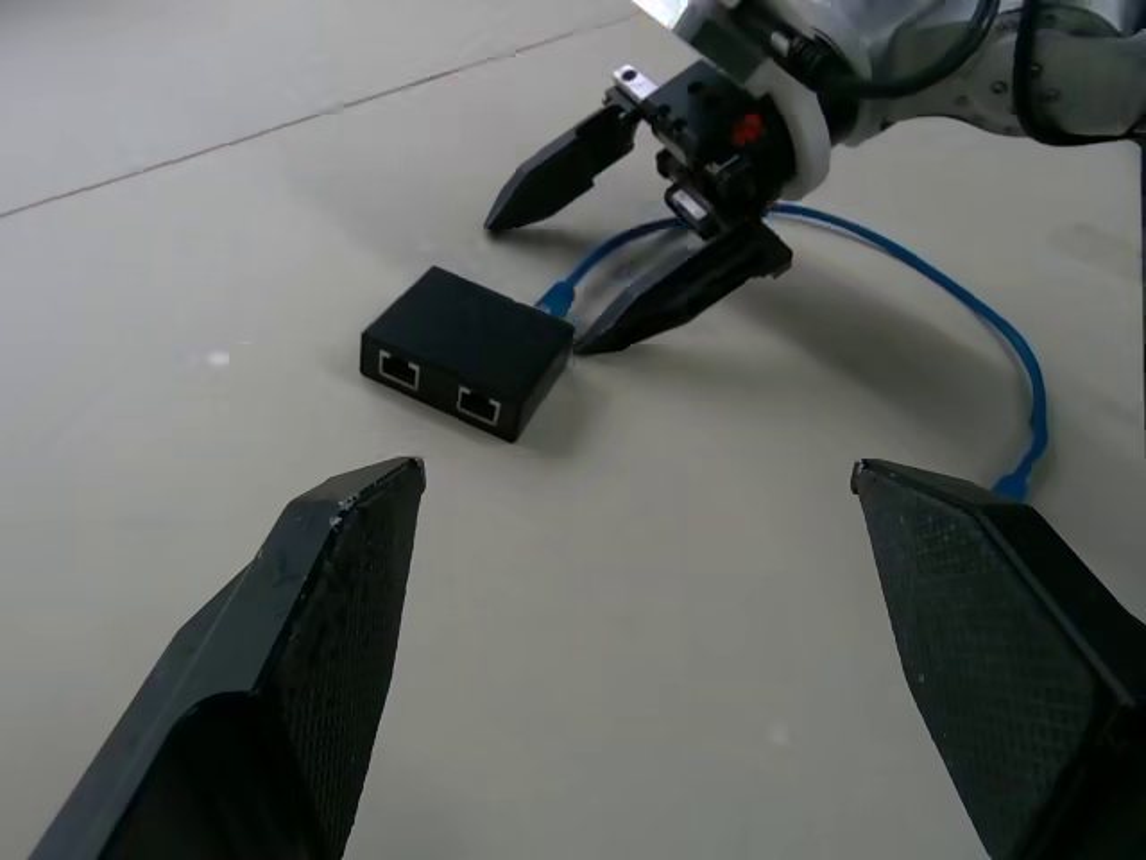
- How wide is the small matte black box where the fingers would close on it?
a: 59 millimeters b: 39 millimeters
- a
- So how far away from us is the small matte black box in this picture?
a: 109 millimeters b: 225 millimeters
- b
